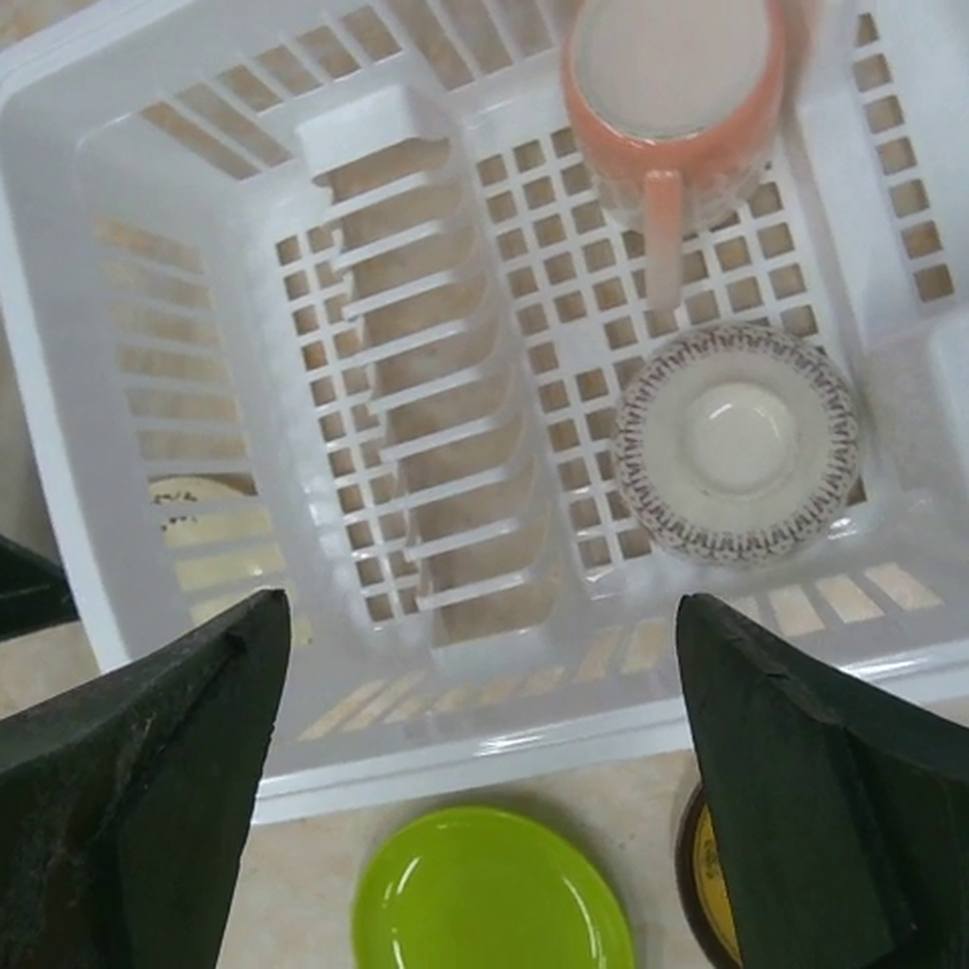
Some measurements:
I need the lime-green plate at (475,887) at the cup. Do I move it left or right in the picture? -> right
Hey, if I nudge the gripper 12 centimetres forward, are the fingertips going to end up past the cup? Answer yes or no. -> no
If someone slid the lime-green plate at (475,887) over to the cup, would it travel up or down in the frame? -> up
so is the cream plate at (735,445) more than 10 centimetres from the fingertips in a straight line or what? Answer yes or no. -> yes
